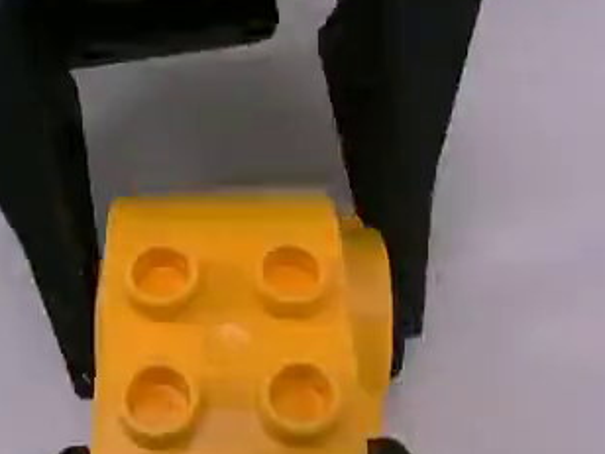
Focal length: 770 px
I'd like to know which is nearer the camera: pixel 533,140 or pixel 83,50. Pixel 83,50
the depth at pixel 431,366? 17.2 centimeters
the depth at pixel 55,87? 14.0 centimeters
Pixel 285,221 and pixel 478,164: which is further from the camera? Pixel 478,164
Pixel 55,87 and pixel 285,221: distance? 6.1 centimeters
